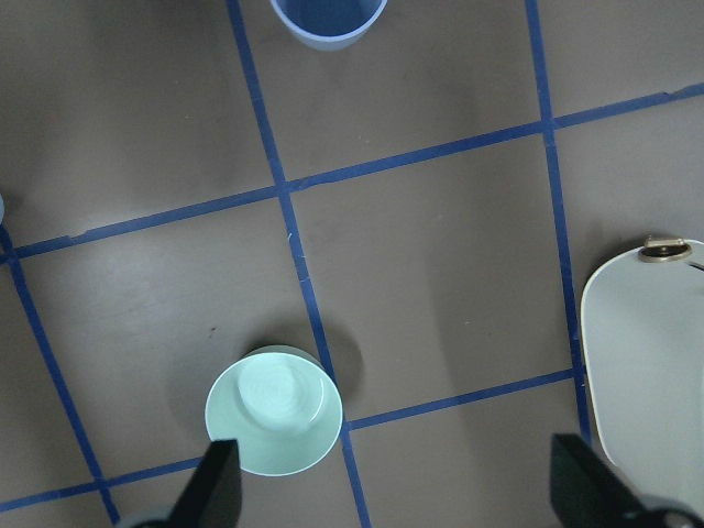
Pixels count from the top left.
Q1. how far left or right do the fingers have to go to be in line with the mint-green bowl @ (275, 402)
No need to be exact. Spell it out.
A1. Left eighty-eight millimetres.

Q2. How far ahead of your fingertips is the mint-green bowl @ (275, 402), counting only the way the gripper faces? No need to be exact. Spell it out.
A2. Three hundred sixteen millimetres.

